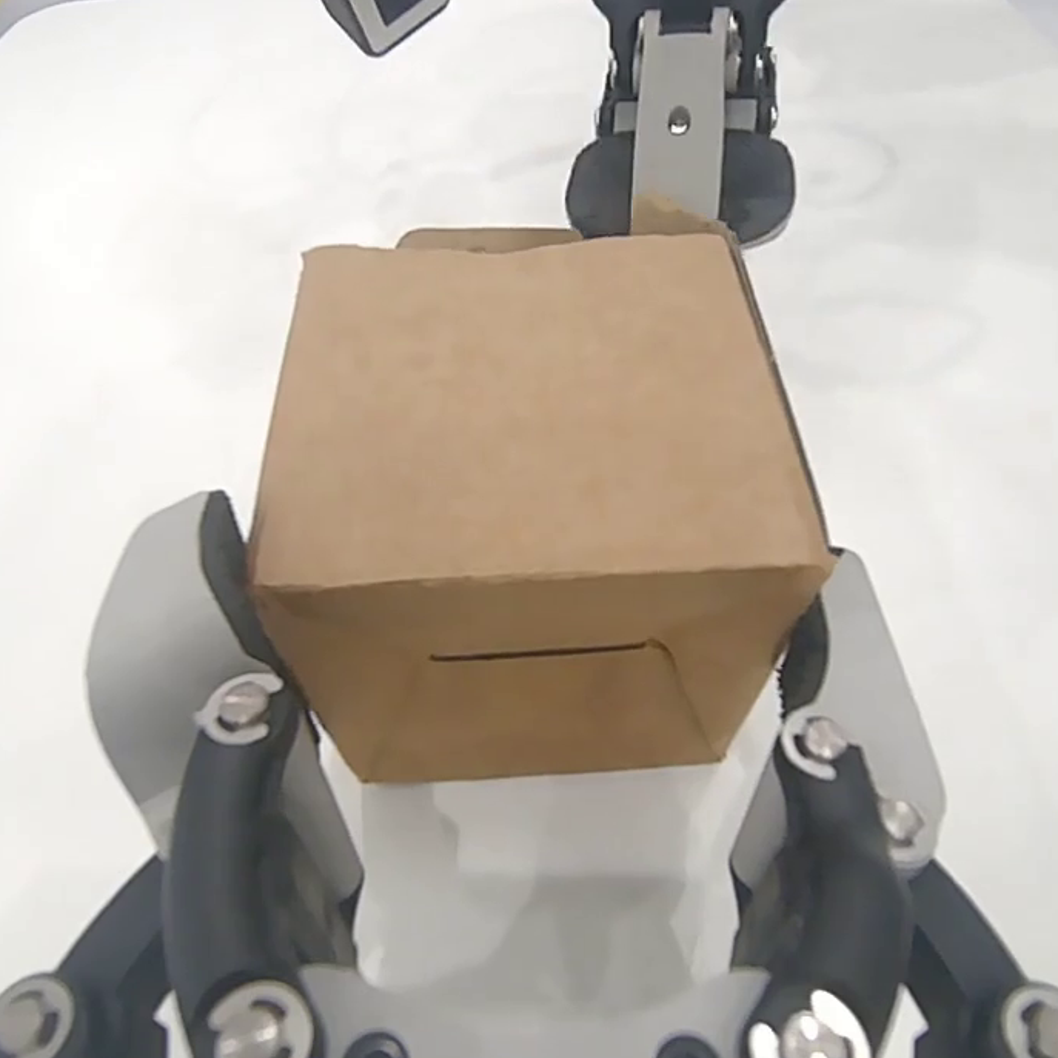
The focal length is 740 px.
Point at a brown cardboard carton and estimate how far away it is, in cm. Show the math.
Location: (539, 536)
Opposite edges: (255, 516), (810, 484)
Apparent span = √((810 − 255)² + (516 − 484)²) = 556 px
True span ≈ 8.0 cm
Distance = focal length × true span ÷ apparent span = 740 × 8.0 ÷ 556 = 10.6 cm
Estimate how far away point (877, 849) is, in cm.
7.6
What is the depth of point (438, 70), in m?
0.36
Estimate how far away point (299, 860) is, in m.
0.08
